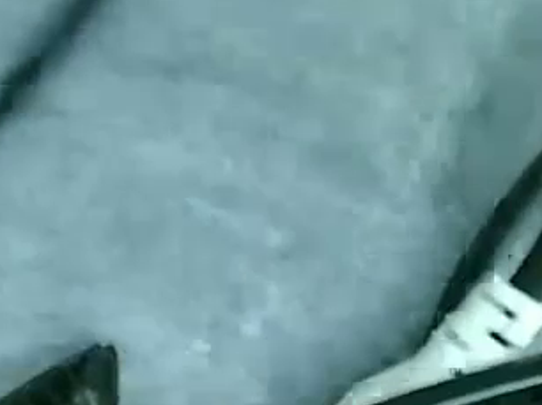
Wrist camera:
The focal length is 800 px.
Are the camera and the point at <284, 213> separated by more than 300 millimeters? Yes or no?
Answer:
no
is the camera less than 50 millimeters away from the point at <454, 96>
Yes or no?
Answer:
no
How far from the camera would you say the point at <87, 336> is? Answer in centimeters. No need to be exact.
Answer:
12 centimeters, roughly.
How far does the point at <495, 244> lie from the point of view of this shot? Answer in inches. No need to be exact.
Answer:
About 5 inches from the camera.
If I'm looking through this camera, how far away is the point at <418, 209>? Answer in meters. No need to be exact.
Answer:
Maybe 0.12 meters.
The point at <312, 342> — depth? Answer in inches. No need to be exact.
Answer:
About 5 inches from the camera.
